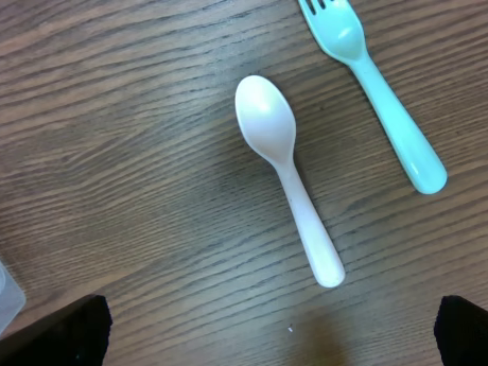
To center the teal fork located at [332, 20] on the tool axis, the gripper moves 3.5 cm right and 7.7 cm up.
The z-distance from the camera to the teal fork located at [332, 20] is 19.0 cm.
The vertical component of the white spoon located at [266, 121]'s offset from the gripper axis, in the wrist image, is 2.3 cm up.
